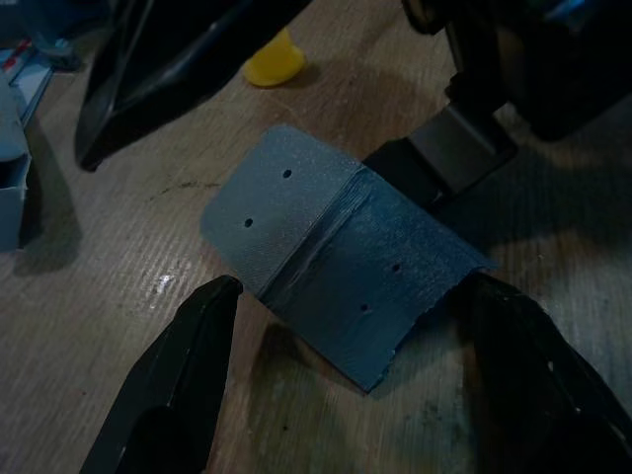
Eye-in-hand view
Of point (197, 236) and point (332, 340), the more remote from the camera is point (197, 236).
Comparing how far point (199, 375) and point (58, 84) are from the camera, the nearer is point (199, 375).
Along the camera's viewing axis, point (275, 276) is 4.3 in out.
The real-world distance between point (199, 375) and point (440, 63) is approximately 5.9 in.
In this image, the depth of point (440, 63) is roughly 6.5 in.
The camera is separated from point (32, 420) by 4.3 in.
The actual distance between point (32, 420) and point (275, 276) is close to 3.0 in.
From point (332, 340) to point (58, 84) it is 8.6 in.
